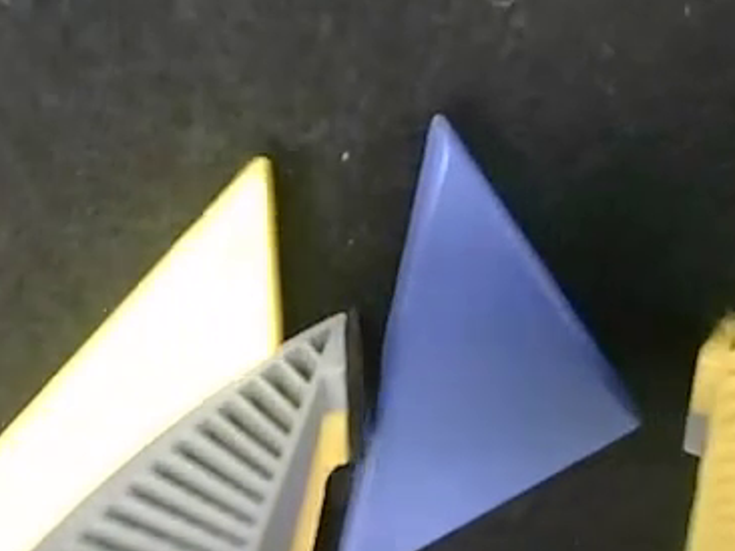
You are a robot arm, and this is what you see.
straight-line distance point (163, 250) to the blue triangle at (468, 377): 40 millimetres
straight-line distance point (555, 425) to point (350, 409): 26 millimetres
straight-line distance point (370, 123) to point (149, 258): 32 millimetres
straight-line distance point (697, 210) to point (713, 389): 22 millimetres
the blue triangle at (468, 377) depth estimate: 111 millimetres
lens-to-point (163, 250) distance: 112 millimetres
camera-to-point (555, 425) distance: 115 millimetres
